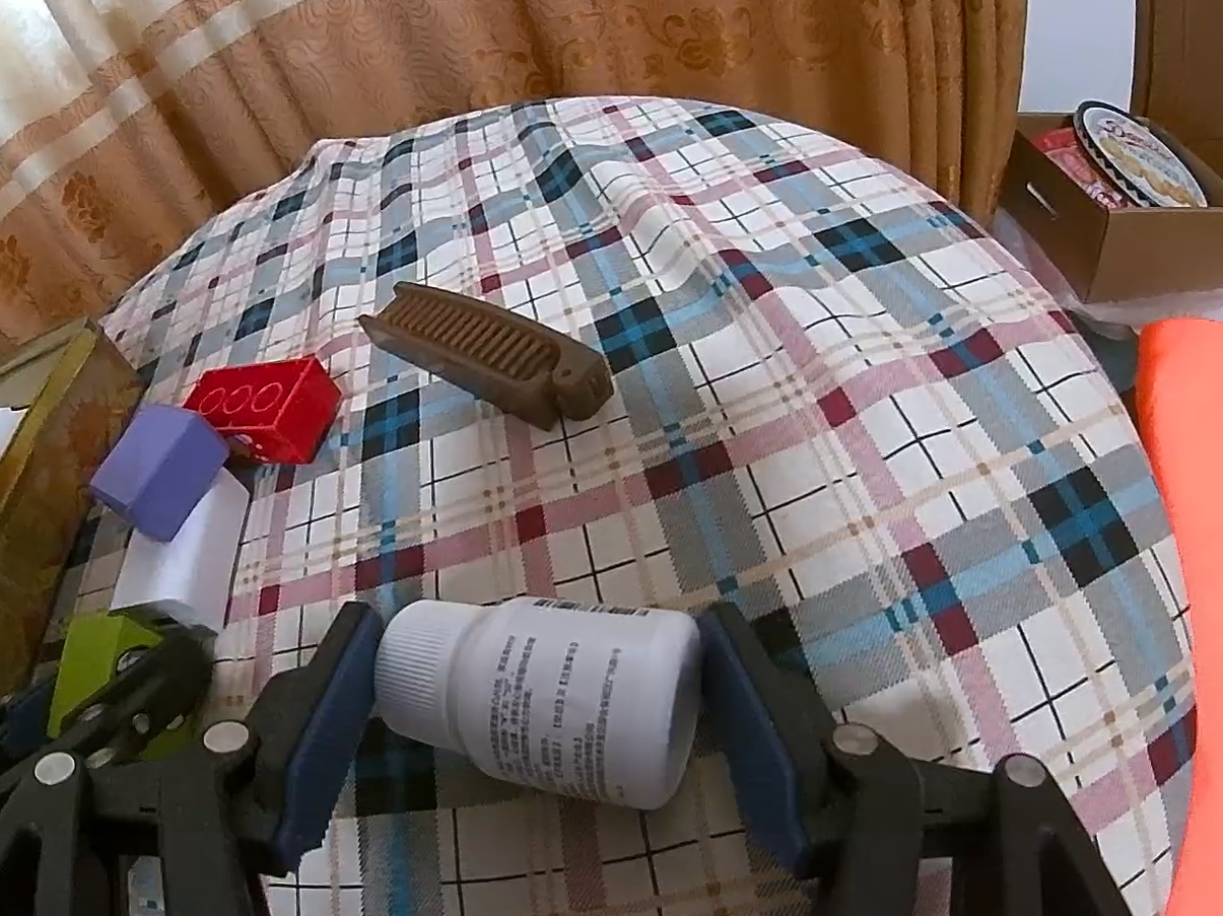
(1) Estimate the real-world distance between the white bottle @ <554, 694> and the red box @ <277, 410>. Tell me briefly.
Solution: 0.143 meters
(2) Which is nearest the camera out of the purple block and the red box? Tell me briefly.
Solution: The nearer one is the purple block.
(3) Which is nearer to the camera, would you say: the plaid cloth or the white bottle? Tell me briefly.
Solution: The white bottle is closer.
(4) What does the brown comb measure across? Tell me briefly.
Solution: 0.027 meters wide.
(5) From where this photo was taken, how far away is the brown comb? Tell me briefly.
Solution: It's 0.175 meters away.
